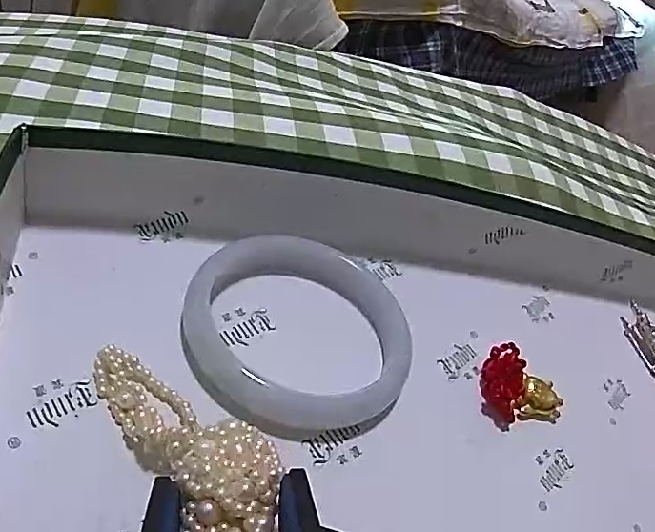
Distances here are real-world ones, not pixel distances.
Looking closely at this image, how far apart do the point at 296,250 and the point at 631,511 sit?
149 millimetres

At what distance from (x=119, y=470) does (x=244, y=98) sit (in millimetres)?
210

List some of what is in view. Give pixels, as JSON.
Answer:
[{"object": "cream pearl-bead strand", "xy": [214, 474]}]

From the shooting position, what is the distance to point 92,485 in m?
0.121

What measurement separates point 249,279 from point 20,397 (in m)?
0.082

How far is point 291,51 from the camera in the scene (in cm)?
37.7

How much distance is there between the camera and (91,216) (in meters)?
0.182

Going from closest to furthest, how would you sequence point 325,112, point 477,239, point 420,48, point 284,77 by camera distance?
point 477,239
point 325,112
point 284,77
point 420,48

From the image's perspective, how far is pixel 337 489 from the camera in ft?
0.471

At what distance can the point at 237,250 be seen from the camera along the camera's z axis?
0.181 m

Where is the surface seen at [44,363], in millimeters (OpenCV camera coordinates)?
(-75, 25, 140)

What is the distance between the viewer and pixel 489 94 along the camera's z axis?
45.1 cm

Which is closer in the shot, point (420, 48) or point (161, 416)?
point (161, 416)

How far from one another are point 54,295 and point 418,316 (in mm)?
120

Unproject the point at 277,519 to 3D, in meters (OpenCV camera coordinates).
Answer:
(-0.009, 0.050, 0.109)

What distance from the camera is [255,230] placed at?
20.0 cm

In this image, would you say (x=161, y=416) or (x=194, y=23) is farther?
(x=194, y=23)

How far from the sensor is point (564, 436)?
0.611ft
